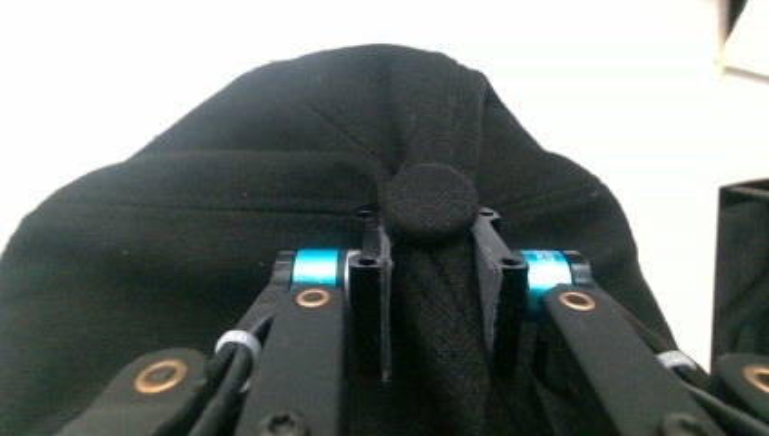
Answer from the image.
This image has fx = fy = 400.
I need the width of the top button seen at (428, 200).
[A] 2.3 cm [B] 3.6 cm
A
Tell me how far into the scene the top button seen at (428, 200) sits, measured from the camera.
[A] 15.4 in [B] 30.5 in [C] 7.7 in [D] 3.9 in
D
